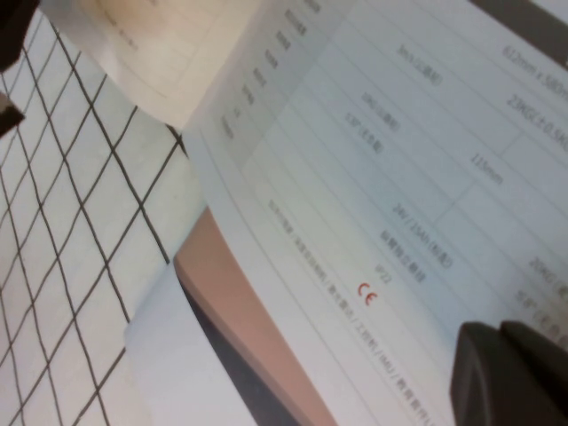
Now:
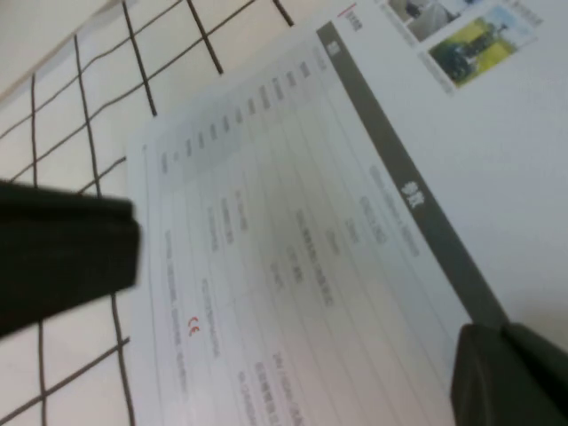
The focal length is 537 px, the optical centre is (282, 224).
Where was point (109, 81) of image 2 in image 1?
out of view
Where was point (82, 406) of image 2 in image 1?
[108, 101]
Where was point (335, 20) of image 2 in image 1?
out of view
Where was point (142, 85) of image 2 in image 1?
out of view
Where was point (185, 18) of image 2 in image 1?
out of view
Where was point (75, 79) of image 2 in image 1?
out of view
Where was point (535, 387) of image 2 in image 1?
on the gripper
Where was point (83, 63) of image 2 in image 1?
out of view
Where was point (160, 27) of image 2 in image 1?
out of view
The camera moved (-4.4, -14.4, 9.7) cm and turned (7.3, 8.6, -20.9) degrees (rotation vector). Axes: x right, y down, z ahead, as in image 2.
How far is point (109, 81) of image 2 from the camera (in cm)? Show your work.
Match in image 1: out of view, so can't triangulate
Estimated depth ~ 32.1 cm
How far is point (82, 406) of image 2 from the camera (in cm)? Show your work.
Match in image 1: (108, 101)
Lens distortion: small
With the camera's turn undone = (108, 101) rotated by (-7.3, -8.6, 20.9) degrees = (68, 96)
Disparity in y = 96 - 406 = -310 px
Pixels from centre = 96 - 224 = -128 px
Depth = (focal length * move down - pixels from centre * move ahead) / disparity = (537 * (-14.4) - (-128) * 9.7) / (-310) = (-7732.8 - (-1241.6)) / (-310) = -6491.2 / (-310) = 20.9 cm
